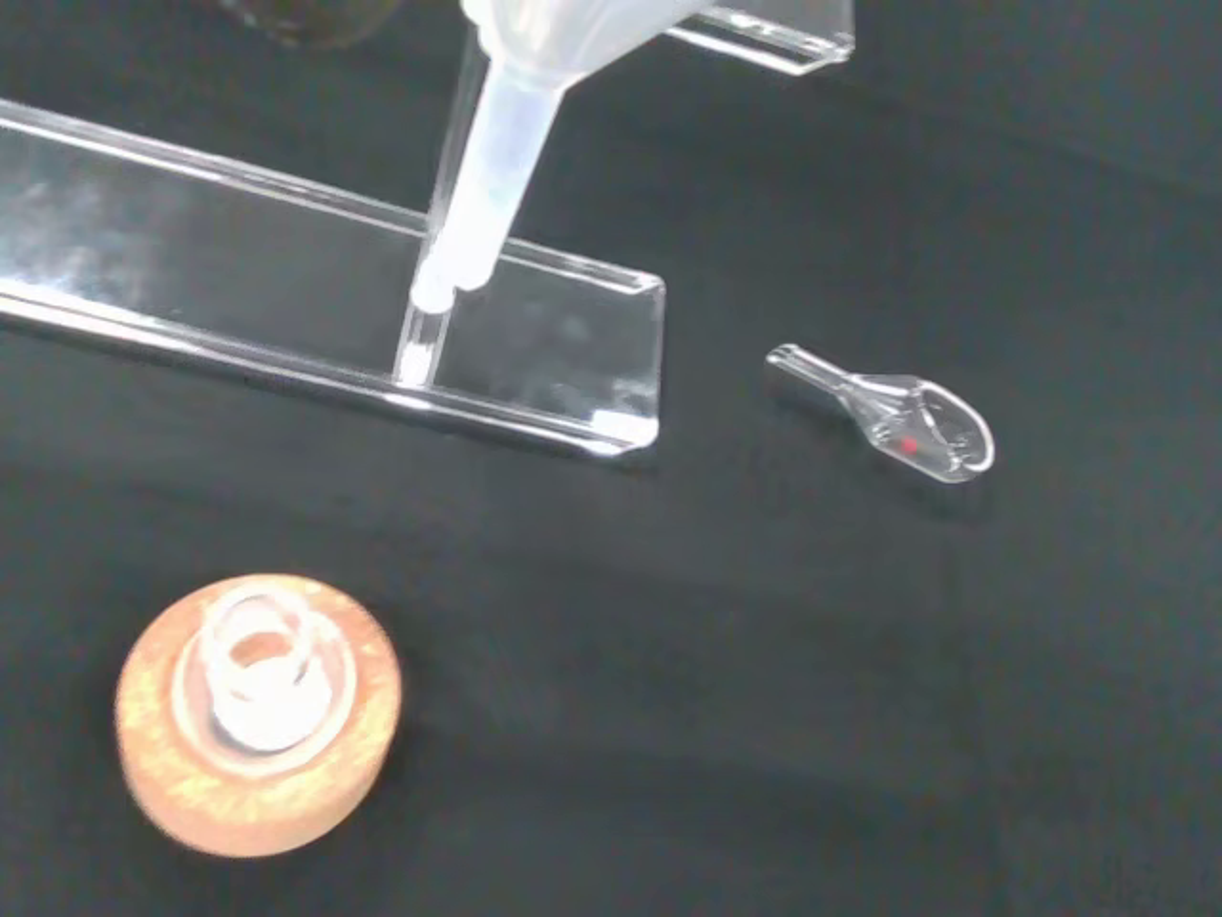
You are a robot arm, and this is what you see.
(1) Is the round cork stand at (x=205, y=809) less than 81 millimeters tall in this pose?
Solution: Yes.
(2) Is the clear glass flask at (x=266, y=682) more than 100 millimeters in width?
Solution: No.
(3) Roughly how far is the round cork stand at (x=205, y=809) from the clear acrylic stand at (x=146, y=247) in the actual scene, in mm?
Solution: 236
